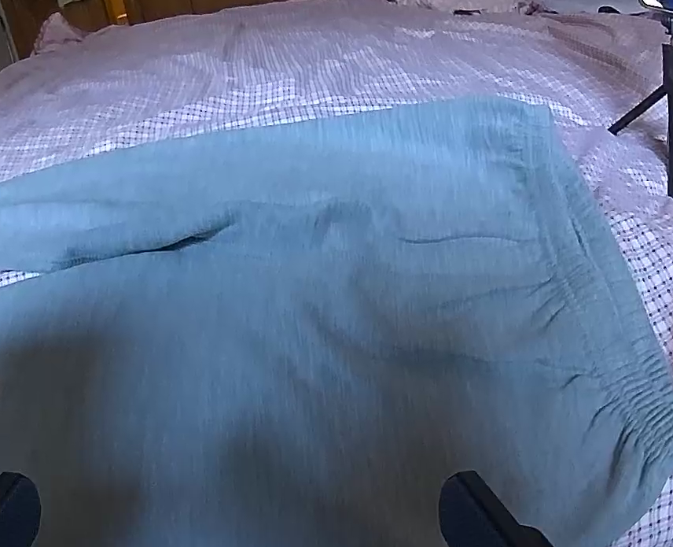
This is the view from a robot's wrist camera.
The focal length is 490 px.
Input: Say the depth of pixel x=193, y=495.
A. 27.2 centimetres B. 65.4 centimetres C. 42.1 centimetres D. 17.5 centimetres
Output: D. 17.5 centimetres
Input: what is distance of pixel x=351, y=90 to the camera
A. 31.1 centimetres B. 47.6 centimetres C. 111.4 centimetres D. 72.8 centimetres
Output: B. 47.6 centimetres
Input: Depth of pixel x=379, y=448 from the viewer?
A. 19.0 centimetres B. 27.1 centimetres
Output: A. 19.0 centimetres
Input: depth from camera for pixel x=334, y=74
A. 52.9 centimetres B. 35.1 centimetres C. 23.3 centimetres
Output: A. 52.9 centimetres
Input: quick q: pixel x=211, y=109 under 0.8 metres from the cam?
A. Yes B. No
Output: A. Yes
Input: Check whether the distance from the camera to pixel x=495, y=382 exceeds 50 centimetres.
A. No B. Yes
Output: A. No
